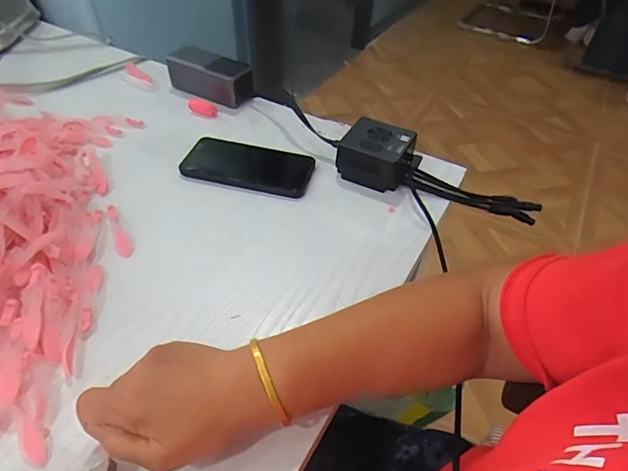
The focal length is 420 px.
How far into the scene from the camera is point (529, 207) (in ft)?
1.630

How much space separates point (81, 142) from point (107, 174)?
3.49 inches

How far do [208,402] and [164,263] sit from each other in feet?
0.639

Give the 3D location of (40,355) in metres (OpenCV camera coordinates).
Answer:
(-0.222, 0.097, 0.344)

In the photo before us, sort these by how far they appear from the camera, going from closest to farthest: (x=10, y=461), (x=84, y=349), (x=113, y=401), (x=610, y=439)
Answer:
(x=610, y=439) → (x=113, y=401) → (x=10, y=461) → (x=84, y=349)

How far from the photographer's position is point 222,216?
1.578 ft

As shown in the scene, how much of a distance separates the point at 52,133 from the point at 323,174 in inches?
13.89

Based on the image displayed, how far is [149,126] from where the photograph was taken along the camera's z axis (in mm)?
603

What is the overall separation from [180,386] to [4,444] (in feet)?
0.493

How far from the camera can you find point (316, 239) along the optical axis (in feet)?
1.496

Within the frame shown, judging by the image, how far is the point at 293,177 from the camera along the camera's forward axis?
516mm

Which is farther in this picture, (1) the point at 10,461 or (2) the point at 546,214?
(2) the point at 546,214

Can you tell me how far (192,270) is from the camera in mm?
425

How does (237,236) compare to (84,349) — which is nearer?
(84,349)

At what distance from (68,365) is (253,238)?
202 mm

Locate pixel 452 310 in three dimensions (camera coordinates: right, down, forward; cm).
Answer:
(10.1, 5.5, 31.1)

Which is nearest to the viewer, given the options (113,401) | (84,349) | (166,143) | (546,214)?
(113,401)

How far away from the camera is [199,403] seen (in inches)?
10.66

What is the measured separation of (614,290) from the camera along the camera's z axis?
0.229 meters

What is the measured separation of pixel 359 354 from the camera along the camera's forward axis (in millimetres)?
304

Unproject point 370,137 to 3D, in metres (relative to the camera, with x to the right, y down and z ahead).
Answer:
(0.068, -0.118, 0.509)

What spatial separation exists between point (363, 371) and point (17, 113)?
628mm

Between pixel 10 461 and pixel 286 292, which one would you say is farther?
pixel 286 292
